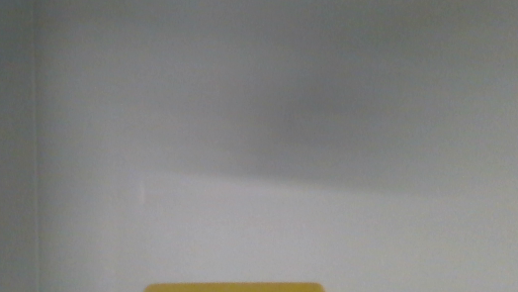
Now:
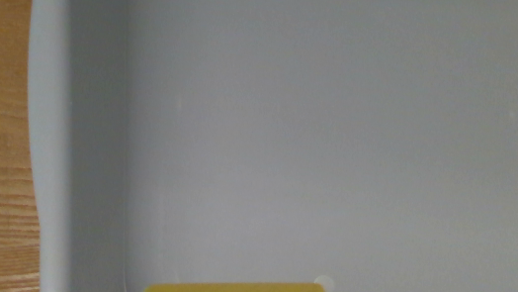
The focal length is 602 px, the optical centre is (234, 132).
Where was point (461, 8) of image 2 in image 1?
out of view
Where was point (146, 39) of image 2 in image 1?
[83, 80]
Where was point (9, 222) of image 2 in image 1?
out of view
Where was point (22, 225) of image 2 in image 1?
out of view
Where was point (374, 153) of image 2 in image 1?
[490, 279]
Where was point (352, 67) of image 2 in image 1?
[452, 129]
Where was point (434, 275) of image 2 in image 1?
out of view
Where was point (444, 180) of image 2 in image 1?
out of view
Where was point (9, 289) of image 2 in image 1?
out of view
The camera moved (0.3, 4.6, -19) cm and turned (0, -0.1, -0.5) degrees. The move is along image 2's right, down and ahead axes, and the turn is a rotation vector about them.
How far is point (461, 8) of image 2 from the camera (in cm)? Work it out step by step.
Match in image 1: out of view, so can't triangulate
Estimated depth ~ 42.6 cm
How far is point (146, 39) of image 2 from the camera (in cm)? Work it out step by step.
Match in image 1: (83, 80)
Lens distortion: small
Corrected for the turn = (83, 80) rotated by (0, 0.1, 0.5) degrees = (85, 79)
Parallax in x = 85 - 146 = -61 px
Pixels from centre = 85 - 234 = -149 px
Depth = (focal length * move right - pixels from centre * move ahead) / parallax = (602 * 0.3 - (-149) * (-19)) / (-61) = (180.6 - 2831) / (-61) = -2650.4 / (-61) = 43.4 cm
